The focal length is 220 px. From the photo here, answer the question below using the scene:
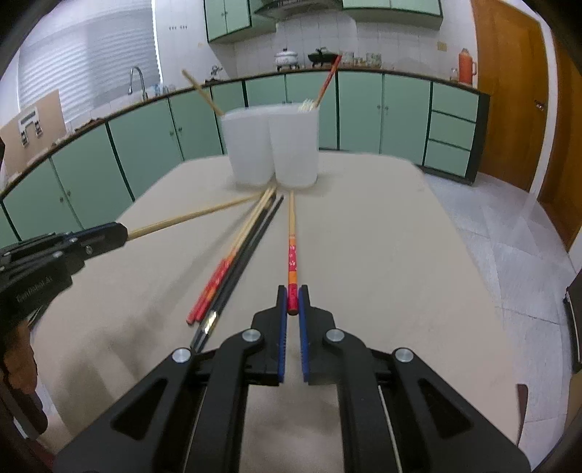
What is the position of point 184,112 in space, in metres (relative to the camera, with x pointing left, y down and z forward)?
(0.804, -0.948, 1.342)

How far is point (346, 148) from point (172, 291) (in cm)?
183.2

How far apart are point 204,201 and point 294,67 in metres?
2.05

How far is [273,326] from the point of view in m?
0.09

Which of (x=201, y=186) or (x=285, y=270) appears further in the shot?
(x=201, y=186)

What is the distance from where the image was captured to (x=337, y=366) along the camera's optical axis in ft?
0.21

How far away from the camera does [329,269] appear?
210mm

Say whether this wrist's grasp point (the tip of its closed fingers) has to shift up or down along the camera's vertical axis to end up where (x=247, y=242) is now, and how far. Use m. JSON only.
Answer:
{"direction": "up", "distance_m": 0.032}

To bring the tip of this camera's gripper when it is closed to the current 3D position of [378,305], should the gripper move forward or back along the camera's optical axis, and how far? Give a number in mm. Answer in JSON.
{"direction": "forward", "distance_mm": 44}

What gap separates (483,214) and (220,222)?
1557mm

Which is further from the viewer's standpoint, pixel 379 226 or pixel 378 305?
pixel 379 226

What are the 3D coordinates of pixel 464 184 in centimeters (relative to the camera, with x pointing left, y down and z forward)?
(-137.7, -43.4, 135.5)

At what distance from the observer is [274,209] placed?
295 millimetres

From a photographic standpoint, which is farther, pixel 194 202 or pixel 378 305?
pixel 194 202

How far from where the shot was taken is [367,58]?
1.23 metres

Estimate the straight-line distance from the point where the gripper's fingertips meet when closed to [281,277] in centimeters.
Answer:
7.9

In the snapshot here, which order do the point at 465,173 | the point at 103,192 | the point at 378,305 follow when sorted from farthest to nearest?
the point at 465,173 > the point at 103,192 > the point at 378,305

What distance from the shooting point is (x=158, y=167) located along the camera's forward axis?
1328 mm

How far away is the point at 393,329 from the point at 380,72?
172.5 cm

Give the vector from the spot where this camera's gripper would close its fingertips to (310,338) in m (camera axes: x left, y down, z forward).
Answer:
(-0.006, 0.000, -0.053)

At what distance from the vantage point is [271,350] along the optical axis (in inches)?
2.82

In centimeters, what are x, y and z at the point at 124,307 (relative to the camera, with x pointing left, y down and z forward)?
(18.1, 7.5, 18.3)

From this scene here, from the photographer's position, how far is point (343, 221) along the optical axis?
26.6 centimetres

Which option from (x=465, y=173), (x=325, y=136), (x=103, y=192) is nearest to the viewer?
(x=103, y=192)

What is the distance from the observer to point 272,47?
1.81 meters

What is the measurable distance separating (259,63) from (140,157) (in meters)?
1.83

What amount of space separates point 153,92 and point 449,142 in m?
2.52
